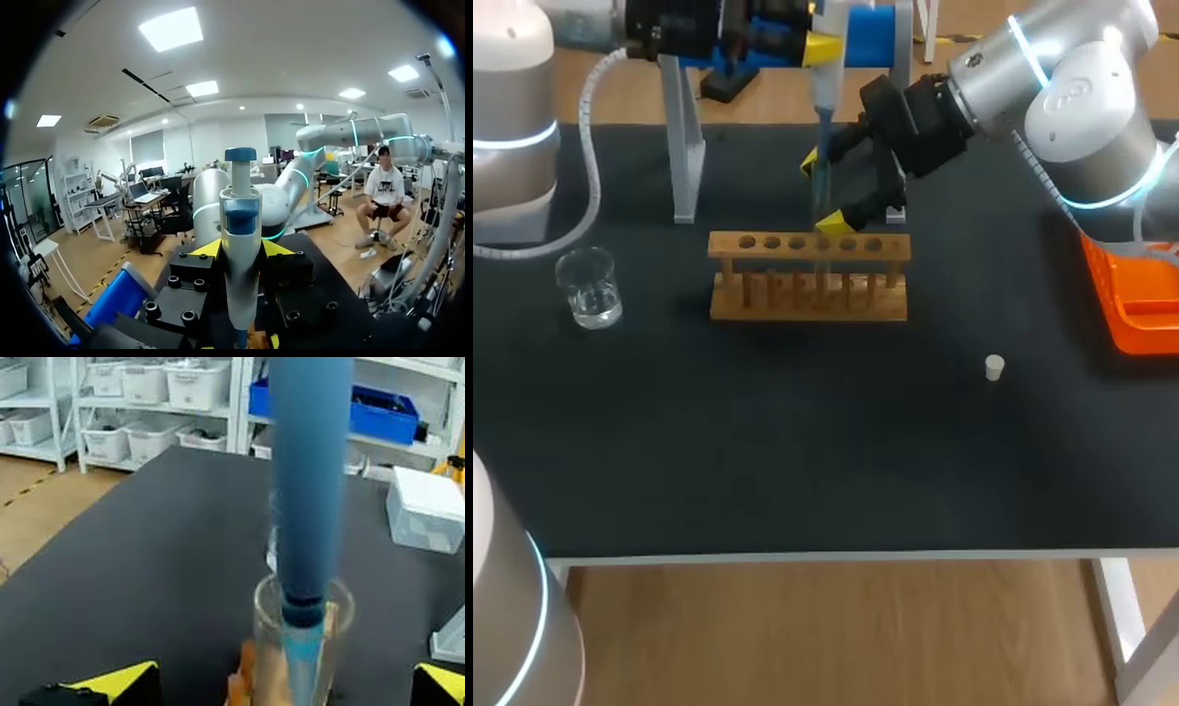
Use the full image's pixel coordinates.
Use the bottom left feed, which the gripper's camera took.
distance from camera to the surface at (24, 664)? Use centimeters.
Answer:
27.4 cm
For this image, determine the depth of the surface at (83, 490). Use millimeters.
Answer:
2213 mm
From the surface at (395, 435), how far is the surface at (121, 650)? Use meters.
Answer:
1.632 m
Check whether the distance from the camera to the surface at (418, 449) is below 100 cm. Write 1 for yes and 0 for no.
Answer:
0
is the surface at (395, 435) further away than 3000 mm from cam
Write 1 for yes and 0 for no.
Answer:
0
